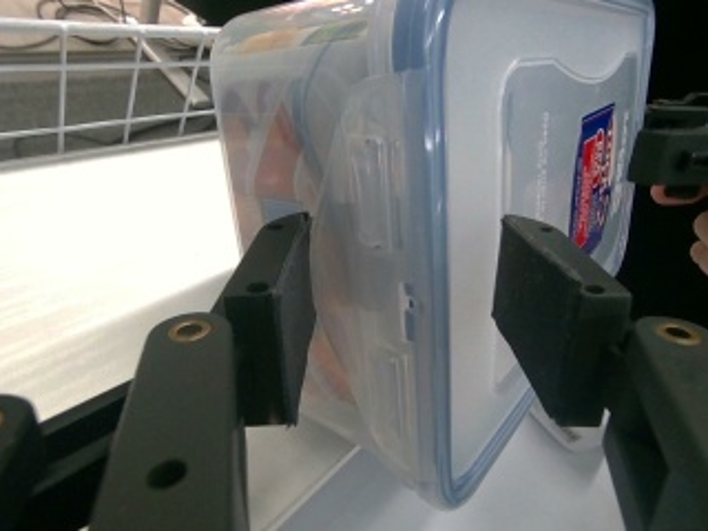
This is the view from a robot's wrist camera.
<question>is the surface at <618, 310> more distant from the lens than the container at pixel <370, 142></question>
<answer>no</answer>
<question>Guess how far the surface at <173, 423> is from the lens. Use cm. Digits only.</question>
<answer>5.8</answer>
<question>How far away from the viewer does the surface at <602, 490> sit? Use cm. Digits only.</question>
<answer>45.5</answer>
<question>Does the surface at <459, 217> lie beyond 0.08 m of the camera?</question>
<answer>yes</answer>
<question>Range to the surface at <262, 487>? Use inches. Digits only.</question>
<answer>12.5</answer>
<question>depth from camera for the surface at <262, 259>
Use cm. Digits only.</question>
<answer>9.3</answer>
